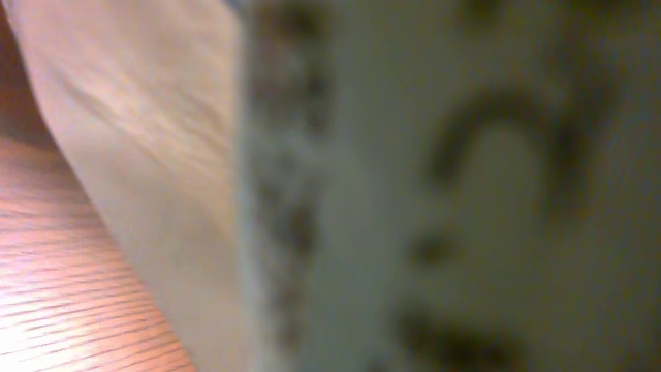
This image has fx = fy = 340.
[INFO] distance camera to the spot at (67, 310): 13 cm
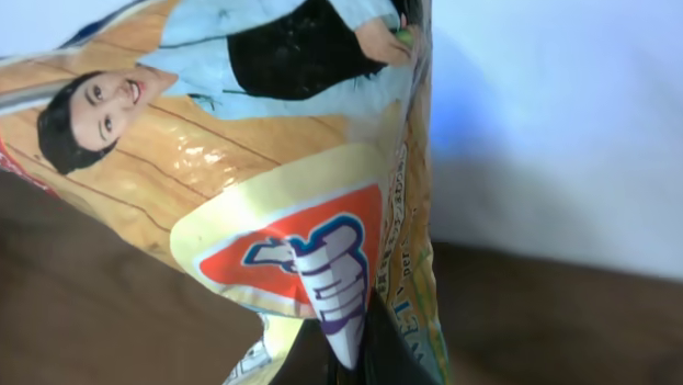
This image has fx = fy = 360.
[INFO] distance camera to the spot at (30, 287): 40 cm
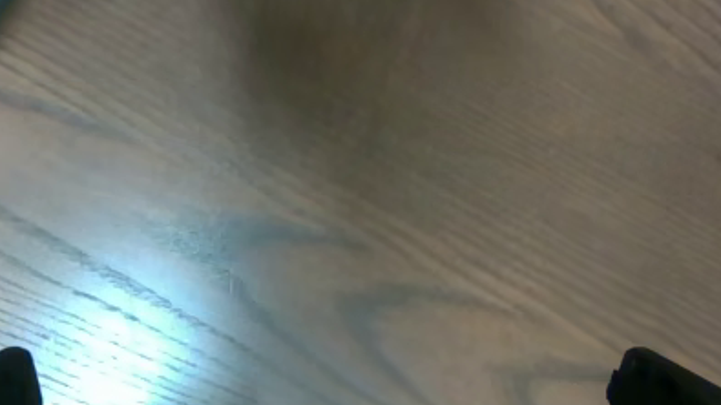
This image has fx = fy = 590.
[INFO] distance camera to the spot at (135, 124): 31 cm
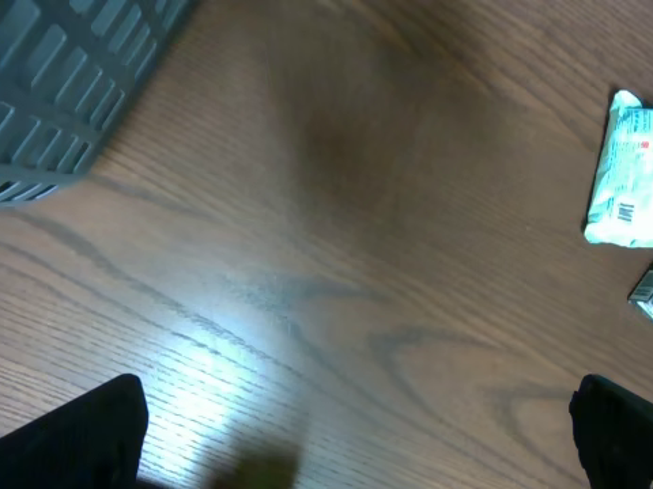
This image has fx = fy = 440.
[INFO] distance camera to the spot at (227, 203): 33 cm
